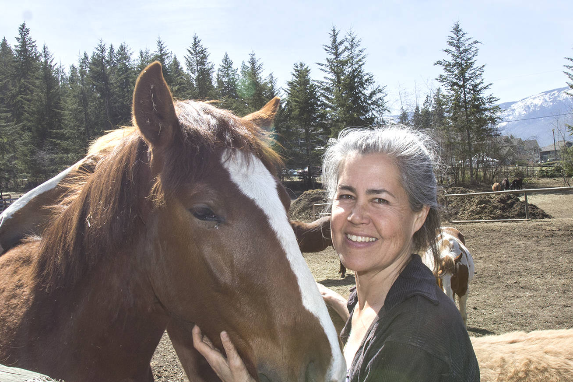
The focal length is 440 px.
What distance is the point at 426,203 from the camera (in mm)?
1568

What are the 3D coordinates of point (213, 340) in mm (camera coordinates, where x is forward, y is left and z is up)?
(1560, 256, -520)

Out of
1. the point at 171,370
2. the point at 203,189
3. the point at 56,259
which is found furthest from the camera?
the point at 171,370

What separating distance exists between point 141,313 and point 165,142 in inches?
27.0

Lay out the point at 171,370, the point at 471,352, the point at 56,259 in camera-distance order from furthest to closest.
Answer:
the point at 171,370
the point at 56,259
the point at 471,352

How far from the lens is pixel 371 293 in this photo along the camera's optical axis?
1670 millimetres

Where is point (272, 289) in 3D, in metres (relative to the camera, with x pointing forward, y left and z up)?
(1.40, 0.04, -0.31)

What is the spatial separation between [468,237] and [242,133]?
12.8 m

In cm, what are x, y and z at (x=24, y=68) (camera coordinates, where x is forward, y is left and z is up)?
(4598, 2777, 1308)

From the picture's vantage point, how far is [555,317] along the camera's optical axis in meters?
6.34

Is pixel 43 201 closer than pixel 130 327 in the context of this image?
No

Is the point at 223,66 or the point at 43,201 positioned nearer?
the point at 43,201

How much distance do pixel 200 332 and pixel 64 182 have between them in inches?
45.4

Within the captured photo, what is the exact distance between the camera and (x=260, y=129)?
1.79m

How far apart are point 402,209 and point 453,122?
36.2 metres

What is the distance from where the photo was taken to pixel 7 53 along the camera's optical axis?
51715 millimetres

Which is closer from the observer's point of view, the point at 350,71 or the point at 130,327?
the point at 130,327

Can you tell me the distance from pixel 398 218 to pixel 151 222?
894 mm

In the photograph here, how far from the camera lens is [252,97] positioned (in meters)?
39.7

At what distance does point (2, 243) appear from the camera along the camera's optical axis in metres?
2.39

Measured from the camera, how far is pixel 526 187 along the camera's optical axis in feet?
105

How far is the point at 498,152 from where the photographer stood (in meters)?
34.6

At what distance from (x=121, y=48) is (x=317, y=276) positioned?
36.5 m
